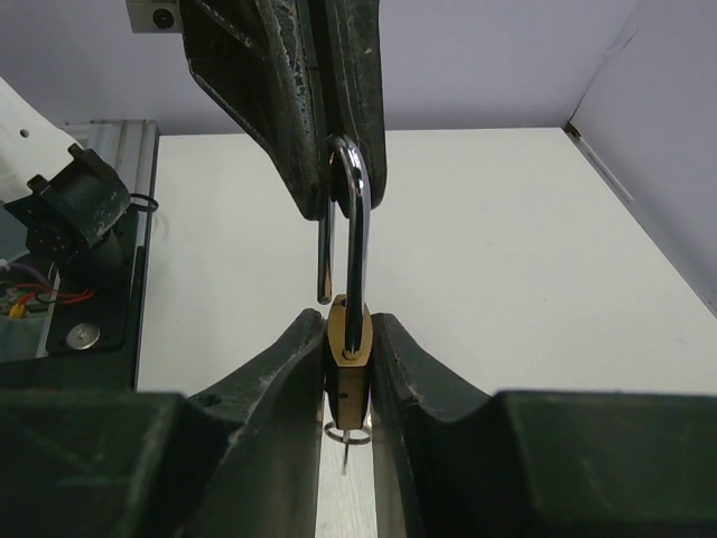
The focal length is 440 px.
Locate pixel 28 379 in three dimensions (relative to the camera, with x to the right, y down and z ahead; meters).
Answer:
(-0.307, 0.107, 0.408)

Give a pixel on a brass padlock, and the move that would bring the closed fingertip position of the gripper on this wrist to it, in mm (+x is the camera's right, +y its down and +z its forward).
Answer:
(350,342), offset (1, 1, -34)

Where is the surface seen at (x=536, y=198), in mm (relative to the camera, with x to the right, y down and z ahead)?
(277, -102, 672)

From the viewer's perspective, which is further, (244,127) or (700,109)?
(700,109)

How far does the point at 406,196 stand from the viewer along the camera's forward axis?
63.5 centimetres

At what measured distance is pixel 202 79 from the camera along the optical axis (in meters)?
0.13

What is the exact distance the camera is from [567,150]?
0.77m

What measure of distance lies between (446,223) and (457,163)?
0.14 metres

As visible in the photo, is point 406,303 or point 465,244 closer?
point 406,303

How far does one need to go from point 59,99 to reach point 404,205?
51.7cm

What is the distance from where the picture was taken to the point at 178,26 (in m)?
0.14

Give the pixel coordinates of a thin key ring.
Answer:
(347,433)

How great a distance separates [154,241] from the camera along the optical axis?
0.53 meters

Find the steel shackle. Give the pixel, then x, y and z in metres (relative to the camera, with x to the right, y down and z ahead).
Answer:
(356,224), at (0.000, -0.009, 0.102)

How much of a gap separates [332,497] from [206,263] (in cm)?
48.4

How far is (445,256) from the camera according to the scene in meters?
0.57

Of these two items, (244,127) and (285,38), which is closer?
(285,38)

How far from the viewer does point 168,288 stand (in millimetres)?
492

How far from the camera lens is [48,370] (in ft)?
1.36
